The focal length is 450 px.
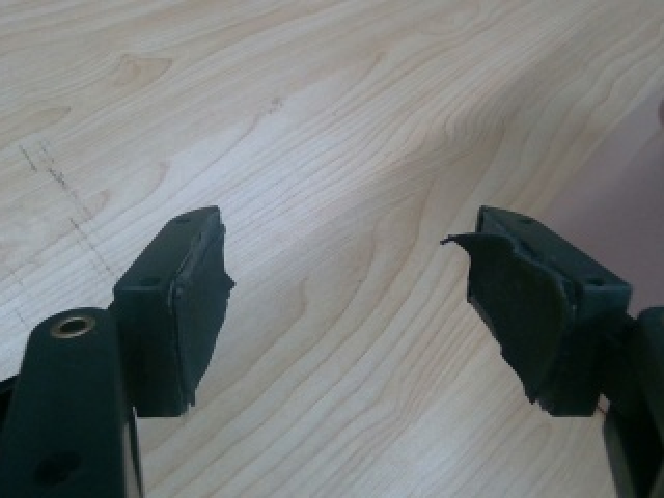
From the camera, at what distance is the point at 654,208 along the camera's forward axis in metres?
0.157

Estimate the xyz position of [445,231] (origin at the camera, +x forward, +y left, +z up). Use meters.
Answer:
(0.266, -0.066, 0.010)

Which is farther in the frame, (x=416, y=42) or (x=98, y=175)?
(x=416, y=42)

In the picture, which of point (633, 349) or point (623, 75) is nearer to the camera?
point (633, 349)

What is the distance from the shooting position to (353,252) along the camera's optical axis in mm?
244

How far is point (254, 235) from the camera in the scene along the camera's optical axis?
0.233 meters

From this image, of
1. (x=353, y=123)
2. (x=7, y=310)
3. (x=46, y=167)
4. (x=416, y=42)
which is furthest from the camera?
(x=416, y=42)

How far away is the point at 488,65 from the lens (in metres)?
0.346

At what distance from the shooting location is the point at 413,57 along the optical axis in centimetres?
32.8

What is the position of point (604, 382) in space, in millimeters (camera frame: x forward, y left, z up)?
(78, -47, -23)

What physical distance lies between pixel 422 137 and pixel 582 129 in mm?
136

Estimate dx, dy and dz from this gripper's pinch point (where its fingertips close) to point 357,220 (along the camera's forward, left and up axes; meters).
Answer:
(0.141, -0.009, 0.018)

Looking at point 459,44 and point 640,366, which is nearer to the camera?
point 640,366

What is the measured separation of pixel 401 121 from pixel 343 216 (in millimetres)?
88

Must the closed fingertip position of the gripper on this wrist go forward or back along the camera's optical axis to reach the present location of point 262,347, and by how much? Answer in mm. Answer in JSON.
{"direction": "forward", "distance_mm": 97}

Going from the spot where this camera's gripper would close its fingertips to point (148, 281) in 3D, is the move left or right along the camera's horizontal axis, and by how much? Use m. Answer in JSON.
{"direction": "left", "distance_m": 0.038}

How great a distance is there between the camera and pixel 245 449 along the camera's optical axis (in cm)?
18.8

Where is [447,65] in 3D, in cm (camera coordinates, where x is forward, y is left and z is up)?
(33.4, -8.4, 13.5)

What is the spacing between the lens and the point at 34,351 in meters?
0.064

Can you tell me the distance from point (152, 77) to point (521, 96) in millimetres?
260

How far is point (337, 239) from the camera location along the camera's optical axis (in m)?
0.245

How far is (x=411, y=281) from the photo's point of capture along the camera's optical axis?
0.245 metres

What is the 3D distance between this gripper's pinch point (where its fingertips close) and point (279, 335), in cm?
11.3

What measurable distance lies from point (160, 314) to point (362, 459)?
15.4 cm

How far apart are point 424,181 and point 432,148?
1.15 inches

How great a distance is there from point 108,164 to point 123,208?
0.028 m

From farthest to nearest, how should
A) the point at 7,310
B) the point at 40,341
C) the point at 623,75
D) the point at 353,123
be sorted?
the point at 623,75 → the point at 353,123 → the point at 7,310 → the point at 40,341
